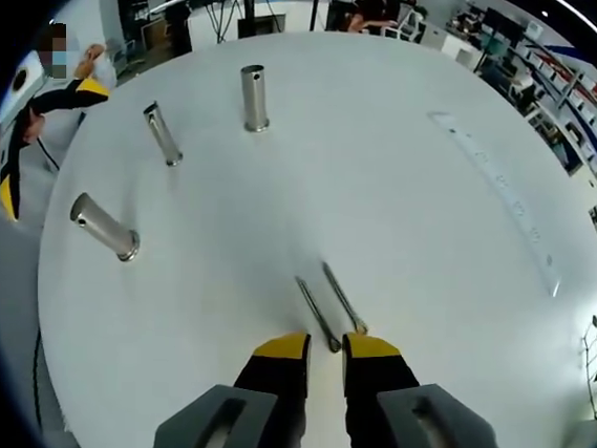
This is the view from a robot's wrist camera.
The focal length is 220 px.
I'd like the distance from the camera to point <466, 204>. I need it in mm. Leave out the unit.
172

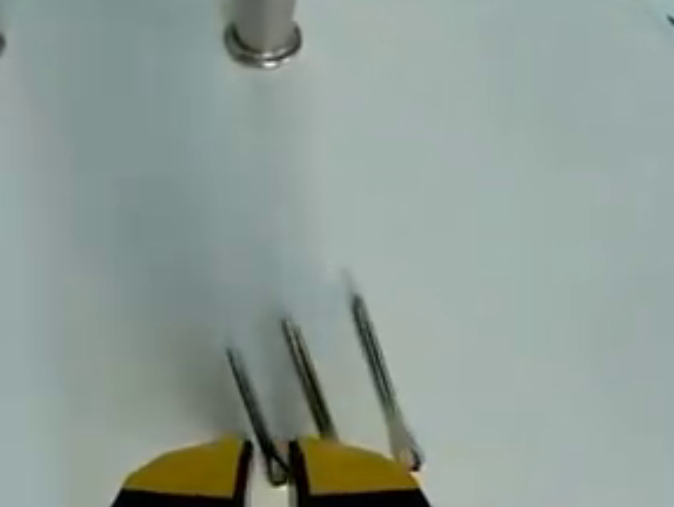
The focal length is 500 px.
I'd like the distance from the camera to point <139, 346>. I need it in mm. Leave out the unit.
125

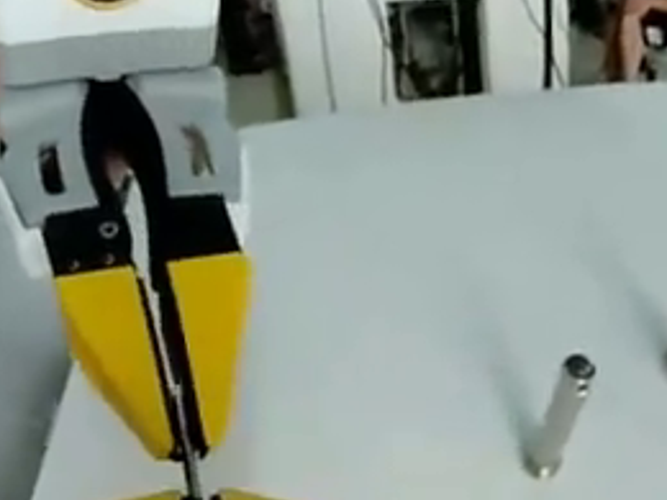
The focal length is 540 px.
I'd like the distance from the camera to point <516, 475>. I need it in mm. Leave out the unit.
216

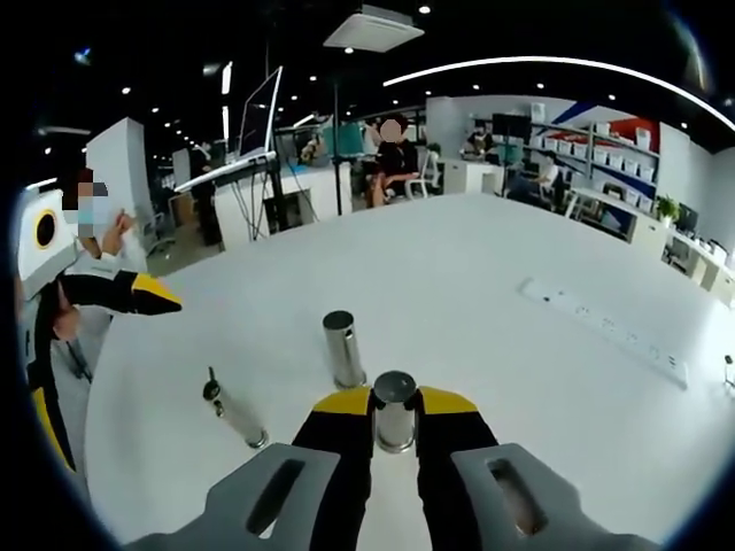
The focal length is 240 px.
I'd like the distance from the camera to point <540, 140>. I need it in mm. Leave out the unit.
3441

